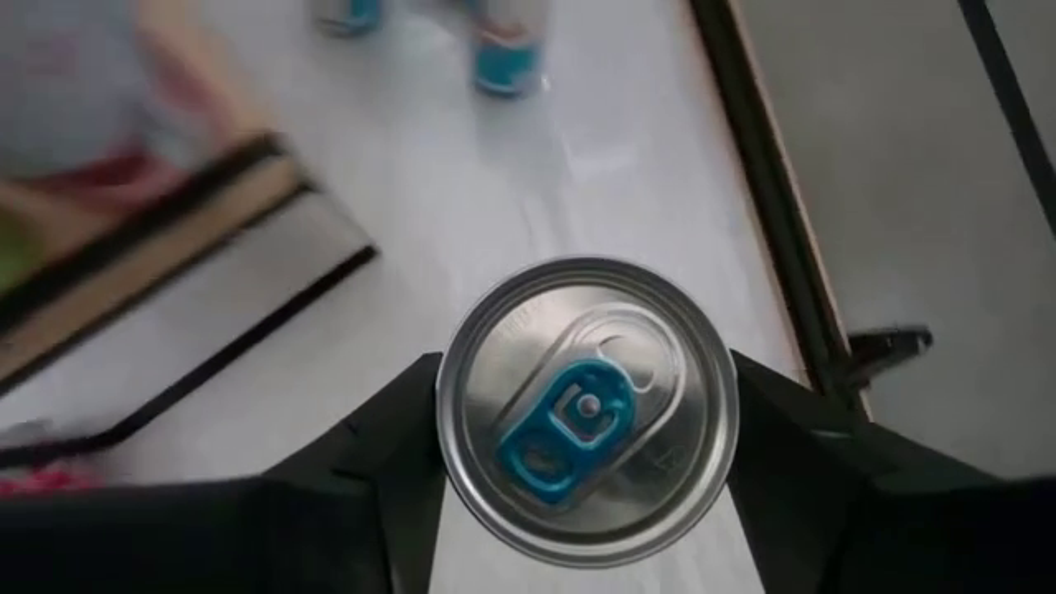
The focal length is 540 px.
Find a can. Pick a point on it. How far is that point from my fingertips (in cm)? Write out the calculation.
Where the fingertips would meet: at (578, 386), depth ~ 10.9 cm
Can: at (588, 381), depth ~ 9.1 cm
Ahead = object depth - fingertip depth = 9.1 - 10.9 = -1.8 cm
Right of the fingertips ~ 0.0 cm
Down from the fingertips ~ -0.4 cm
Distance = sqrt(ahead**2 + right**2 + down**2) = sqrt((-1.8)**2 + 0.0**2 + (-0.4)**2) = 1.8 cm
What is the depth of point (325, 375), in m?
0.34
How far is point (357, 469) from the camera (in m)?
0.06
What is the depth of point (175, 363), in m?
0.34
